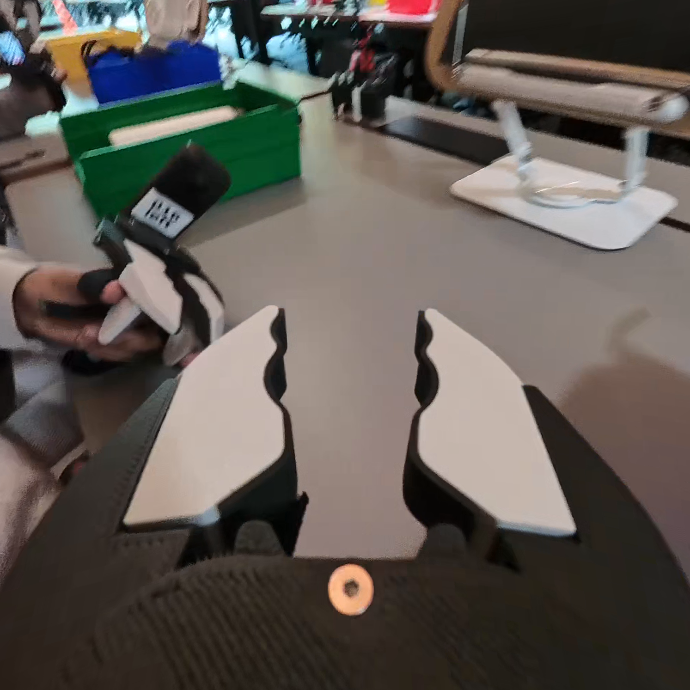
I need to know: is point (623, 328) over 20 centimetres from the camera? yep
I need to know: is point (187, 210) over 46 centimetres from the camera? nope
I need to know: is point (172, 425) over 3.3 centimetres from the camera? yep
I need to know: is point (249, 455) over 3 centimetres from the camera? yep
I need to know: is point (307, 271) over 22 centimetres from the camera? yep
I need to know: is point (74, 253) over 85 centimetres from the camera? nope
